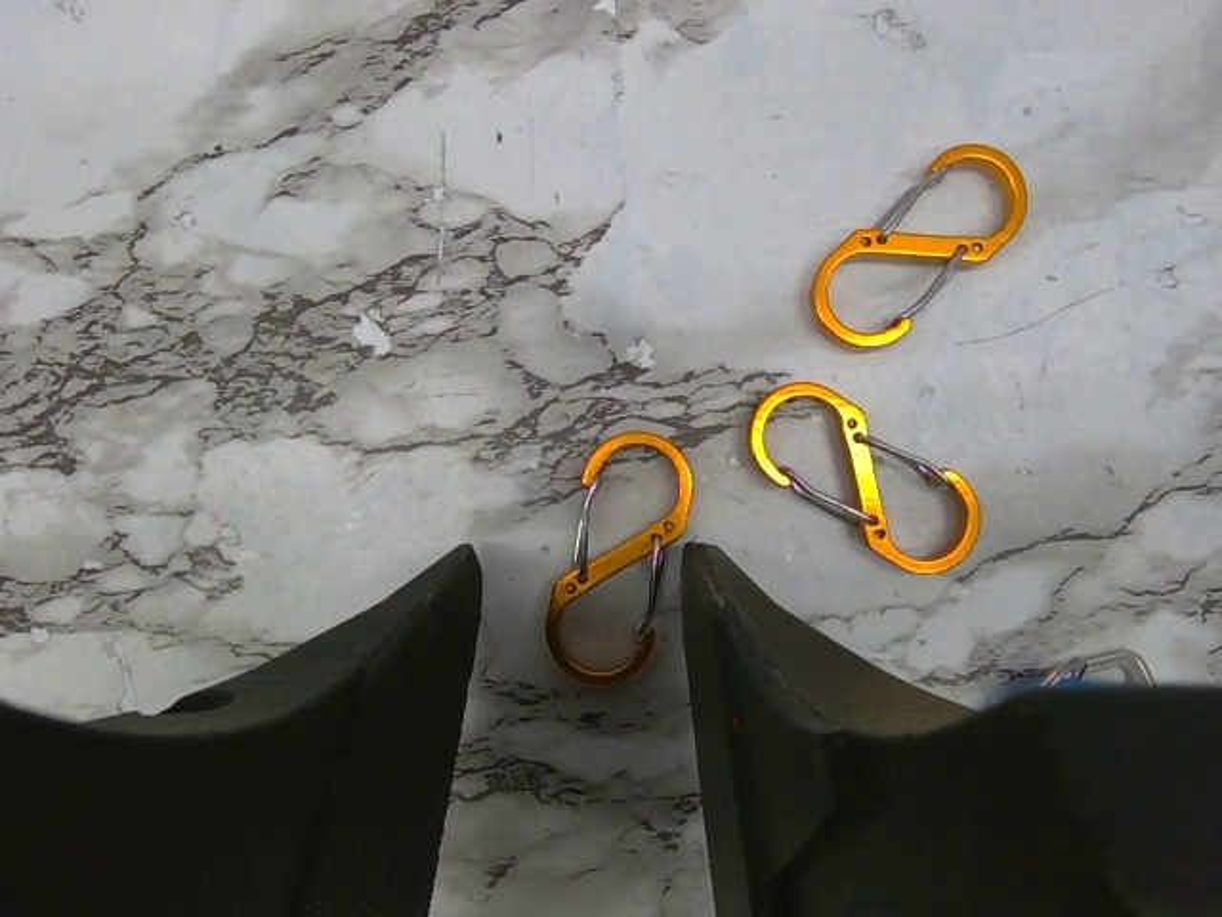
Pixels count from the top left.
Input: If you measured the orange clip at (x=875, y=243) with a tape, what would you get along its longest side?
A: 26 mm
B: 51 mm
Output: B
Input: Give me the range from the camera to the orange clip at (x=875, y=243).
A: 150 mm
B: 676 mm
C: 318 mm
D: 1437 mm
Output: A
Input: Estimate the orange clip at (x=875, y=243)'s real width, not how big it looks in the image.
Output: 18 mm
